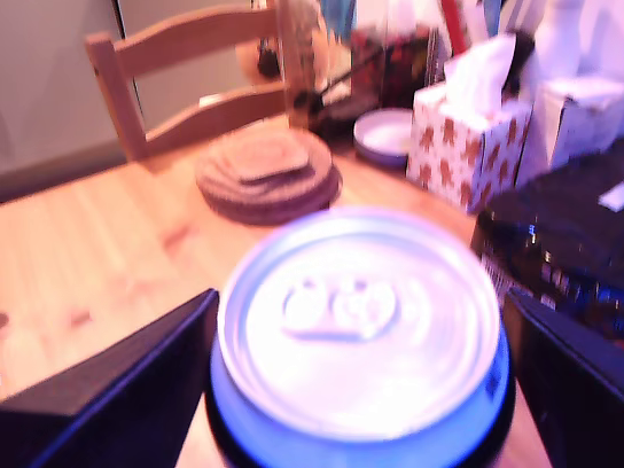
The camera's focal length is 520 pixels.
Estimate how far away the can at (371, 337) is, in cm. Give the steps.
Real span ≈ 5.5 cm
Edges: (216, 339), (503, 336)
Span in pixels = √((503 - 216)² + (339 - 336)²) = 287 px
Depth = focal length · real span / span in pixels = 520 · 5.5 / 287 = 10.0 cm
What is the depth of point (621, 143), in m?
0.579
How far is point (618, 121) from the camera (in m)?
0.623
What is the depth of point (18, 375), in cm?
47.3
